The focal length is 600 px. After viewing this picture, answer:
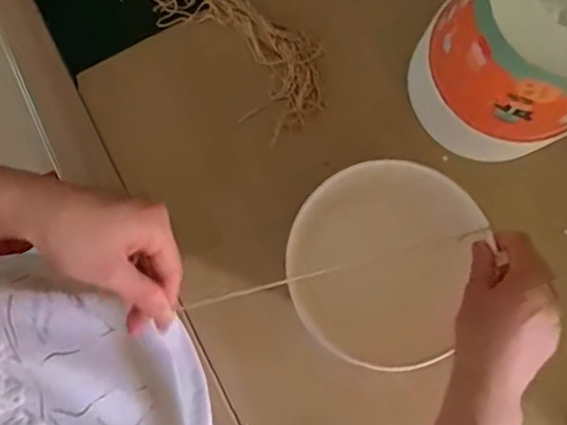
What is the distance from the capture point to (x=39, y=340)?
0.352 m

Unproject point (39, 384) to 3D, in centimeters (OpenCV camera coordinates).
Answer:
(-12.7, 8.7, 32.7)

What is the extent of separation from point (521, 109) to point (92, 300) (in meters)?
0.357

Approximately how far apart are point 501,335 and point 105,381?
26.8 cm

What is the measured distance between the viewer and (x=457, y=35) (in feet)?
1.579

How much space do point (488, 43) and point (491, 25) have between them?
1.4 centimetres

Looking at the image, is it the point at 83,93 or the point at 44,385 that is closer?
the point at 44,385

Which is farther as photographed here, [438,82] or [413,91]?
[413,91]

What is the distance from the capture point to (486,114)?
51.1cm

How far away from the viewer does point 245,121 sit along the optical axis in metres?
0.653

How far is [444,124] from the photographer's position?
618mm

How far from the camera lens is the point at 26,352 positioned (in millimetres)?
333

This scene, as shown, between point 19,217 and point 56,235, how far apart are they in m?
0.025

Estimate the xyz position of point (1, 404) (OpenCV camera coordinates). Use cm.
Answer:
(-13.4, 8.9, 30.0)

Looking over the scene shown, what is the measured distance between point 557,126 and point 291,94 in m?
0.262

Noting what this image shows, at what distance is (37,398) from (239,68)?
1.350 ft

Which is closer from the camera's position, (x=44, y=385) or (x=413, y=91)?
(x=44, y=385)

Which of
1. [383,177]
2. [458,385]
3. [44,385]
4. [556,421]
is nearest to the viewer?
[44,385]

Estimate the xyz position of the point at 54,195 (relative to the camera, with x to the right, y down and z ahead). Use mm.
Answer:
(-142, -12, 374)

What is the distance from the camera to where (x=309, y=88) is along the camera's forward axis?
62.5cm

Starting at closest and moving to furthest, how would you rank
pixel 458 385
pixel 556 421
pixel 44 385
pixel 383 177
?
1. pixel 44 385
2. pixel 458 385
3. pixel 383 177
4. pixel 556 421

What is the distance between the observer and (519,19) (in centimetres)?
42.2

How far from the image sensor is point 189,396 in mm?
508
